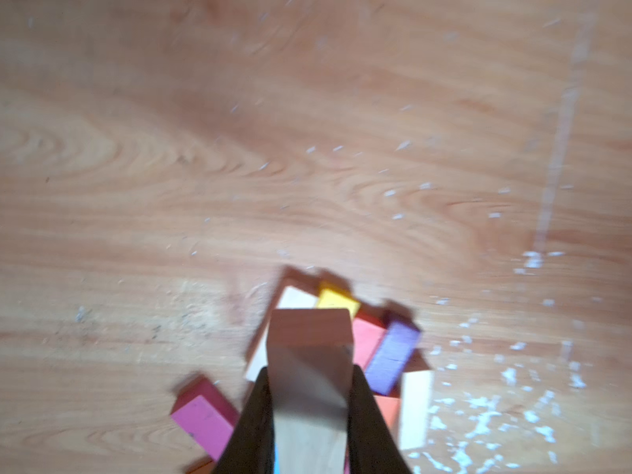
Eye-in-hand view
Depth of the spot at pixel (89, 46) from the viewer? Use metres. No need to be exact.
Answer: 0.14 metres from the camera.
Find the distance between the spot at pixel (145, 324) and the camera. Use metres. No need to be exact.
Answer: Estimated at 0.19 metres.
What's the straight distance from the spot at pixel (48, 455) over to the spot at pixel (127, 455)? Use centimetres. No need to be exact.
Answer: approx 6 centimetres
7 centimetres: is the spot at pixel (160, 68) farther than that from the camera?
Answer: yes
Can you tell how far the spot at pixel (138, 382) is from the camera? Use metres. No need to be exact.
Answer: About 0.20 metres.
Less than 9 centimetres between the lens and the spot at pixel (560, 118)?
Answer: no
